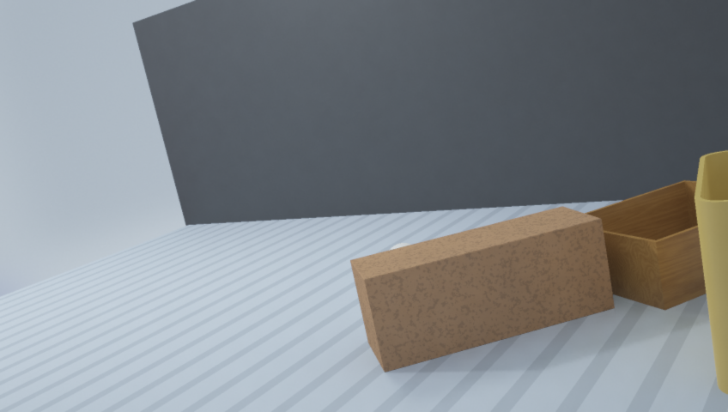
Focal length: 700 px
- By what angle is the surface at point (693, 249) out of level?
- 90 deg
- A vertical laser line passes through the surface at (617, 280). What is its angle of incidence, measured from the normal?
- 90 deg
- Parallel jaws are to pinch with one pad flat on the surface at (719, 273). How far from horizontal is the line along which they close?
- 0 deg
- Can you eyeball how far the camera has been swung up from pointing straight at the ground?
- 79 deg
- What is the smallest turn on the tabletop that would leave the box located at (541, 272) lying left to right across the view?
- 11 deg
